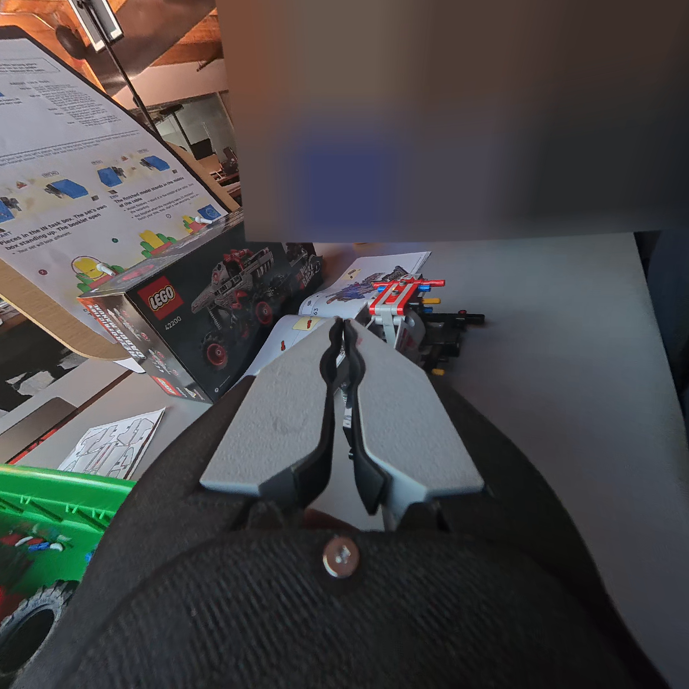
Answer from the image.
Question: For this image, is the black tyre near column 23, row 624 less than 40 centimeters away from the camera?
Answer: yes

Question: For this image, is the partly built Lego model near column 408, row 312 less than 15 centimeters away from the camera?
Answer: no

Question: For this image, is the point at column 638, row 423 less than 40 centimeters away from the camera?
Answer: yes

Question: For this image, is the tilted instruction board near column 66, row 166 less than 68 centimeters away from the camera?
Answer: yes

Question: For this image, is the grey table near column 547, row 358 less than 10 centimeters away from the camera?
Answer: no

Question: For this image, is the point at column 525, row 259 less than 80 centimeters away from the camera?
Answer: yes

